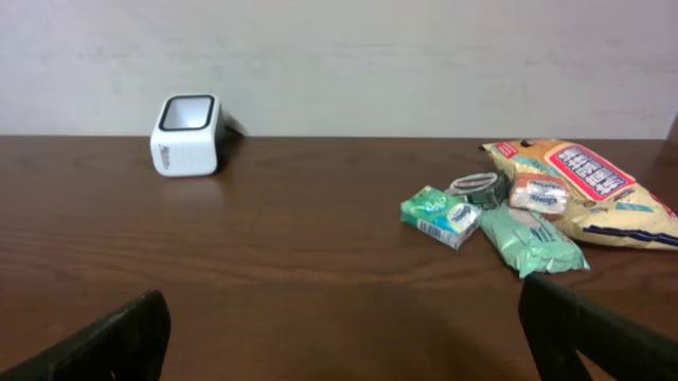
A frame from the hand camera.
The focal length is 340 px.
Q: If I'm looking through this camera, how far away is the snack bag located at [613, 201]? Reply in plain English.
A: Depth: 13.9 in.
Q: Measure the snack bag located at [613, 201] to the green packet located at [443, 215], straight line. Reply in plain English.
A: Looks like 6.9 in.
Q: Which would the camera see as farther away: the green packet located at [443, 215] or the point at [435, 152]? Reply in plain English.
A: The point at [435, 152] is farther.
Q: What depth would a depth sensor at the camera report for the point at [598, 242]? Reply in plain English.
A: Estimated at 13.3 in.
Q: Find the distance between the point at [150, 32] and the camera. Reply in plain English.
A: Approximately 20.3 in.
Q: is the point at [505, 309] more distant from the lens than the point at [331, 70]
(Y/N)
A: N
